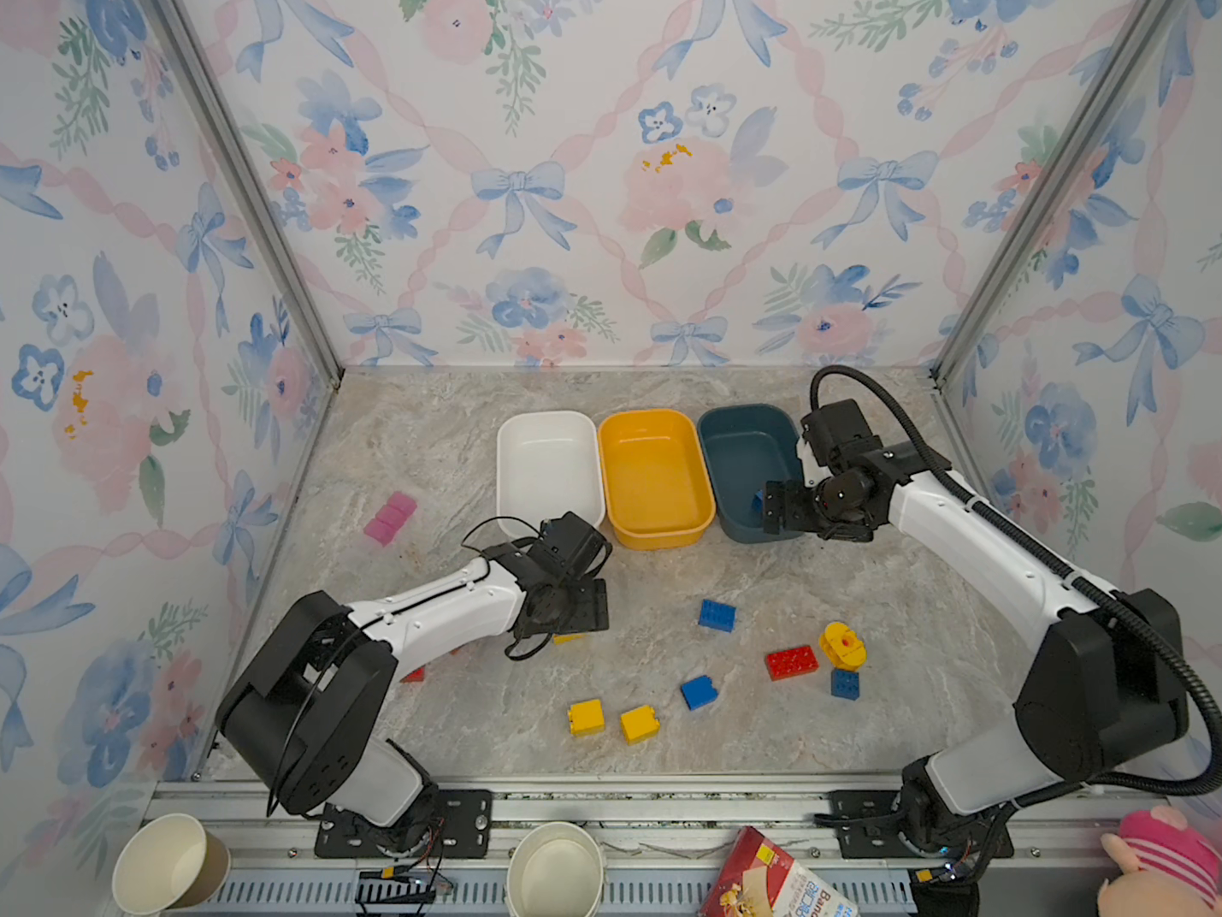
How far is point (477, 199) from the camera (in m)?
0.998
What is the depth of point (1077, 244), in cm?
92.9
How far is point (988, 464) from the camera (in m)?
1.145
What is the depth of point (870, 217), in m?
1.024
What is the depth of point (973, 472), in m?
1.123
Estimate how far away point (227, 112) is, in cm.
87.9
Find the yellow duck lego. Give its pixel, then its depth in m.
(839, 642), 0.872 m
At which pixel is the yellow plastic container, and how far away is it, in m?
(660, 497), 1.038 m
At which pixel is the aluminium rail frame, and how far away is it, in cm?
(657, 849), 74.1 cm
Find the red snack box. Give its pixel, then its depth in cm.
(758, 877), 69.2 cm
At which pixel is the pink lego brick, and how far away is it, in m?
(399, 508), 1.021 m
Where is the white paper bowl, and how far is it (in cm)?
(556, 868), 72.7 cm
